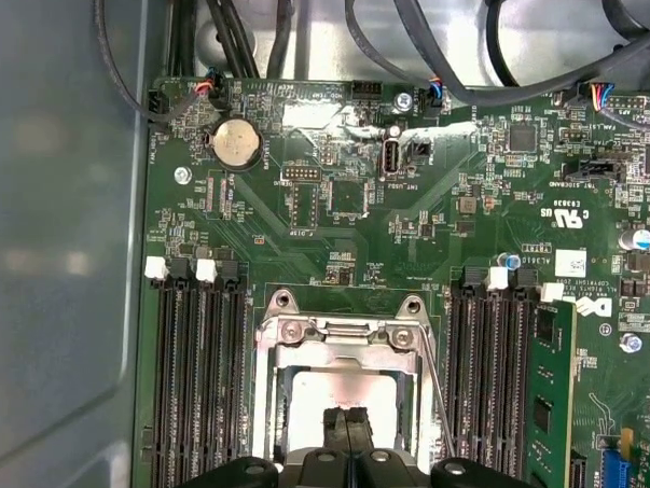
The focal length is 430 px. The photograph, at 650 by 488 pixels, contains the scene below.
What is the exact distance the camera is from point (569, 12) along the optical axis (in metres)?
0.199

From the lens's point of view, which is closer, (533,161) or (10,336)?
(10,336)

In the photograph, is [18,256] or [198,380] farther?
[198,380]

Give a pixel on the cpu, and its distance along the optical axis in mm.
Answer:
[337,399], 174 mm

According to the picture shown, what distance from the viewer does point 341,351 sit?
17.6cm

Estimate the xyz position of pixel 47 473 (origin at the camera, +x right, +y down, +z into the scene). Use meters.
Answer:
(-0.087, 0.072, 0.131)

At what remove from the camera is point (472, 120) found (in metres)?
0.185

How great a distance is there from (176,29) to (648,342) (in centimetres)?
25.4

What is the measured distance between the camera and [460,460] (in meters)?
0.106

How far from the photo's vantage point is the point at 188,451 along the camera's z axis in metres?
0.182

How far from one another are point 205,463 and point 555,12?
25.8 centimetres

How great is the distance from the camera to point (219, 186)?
7.33 inches

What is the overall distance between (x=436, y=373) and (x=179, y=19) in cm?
20.0

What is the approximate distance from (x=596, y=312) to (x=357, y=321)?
102mm

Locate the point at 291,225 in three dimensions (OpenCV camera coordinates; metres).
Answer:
(-0.014, -0.008, 0.185)

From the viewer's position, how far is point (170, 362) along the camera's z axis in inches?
7.13

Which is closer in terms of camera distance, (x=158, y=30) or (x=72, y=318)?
(x=72, y=318)

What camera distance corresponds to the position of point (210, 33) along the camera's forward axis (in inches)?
7.97
